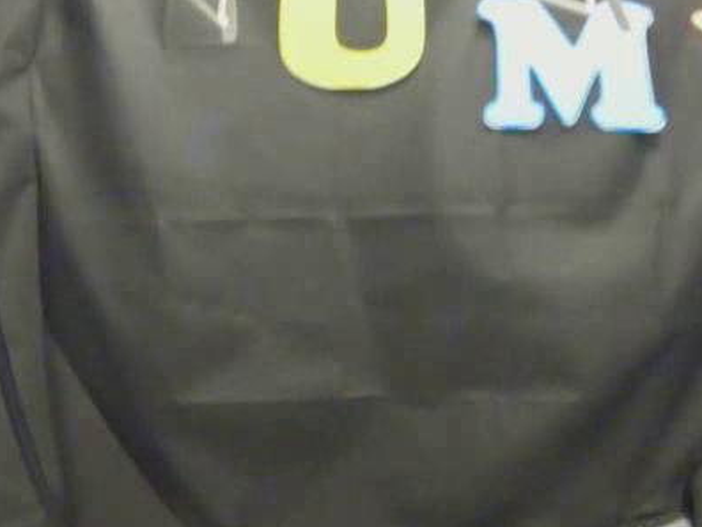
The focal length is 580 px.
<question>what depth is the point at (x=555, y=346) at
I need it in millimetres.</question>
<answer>Around 963 millimetres</answer>
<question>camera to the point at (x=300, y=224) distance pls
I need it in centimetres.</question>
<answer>Around 97.5 centimetres</answer>
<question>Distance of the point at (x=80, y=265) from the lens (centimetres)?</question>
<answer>Around 98.9 centimetres</answer>
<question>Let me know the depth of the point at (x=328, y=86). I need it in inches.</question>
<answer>Around 38.5 inches</answer>
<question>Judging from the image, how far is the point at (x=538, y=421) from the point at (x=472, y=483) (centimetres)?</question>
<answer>Around 19.2 centimetres</answer>
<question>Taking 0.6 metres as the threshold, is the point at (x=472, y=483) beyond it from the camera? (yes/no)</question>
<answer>Yes</answer>
